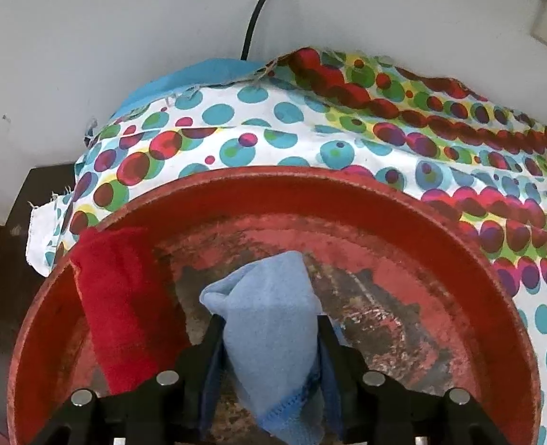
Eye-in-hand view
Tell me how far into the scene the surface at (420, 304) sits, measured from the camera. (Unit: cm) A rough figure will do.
16 cm

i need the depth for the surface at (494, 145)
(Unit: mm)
228 mm

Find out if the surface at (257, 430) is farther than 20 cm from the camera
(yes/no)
No

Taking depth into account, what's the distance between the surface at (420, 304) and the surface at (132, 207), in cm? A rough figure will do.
19 cm

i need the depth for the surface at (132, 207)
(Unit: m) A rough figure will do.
0.16 m

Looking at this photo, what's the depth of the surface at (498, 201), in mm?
195 mm

